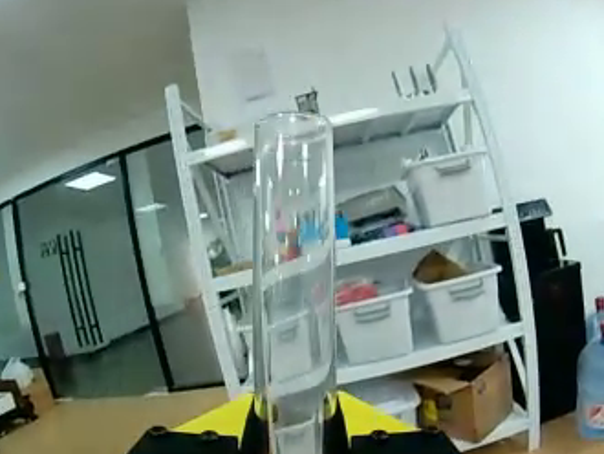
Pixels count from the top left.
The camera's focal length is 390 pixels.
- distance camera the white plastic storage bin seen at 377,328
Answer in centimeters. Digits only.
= 130.3
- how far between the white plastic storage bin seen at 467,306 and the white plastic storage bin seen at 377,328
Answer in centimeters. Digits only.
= 32.7
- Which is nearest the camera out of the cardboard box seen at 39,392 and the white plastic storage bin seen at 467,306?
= white plastic storage bin
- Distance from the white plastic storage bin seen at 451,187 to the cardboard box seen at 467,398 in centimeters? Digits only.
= 76.0
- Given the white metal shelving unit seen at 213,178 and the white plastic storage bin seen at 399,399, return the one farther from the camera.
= white metal shelving unit
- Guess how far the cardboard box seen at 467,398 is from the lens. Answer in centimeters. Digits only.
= 126.2
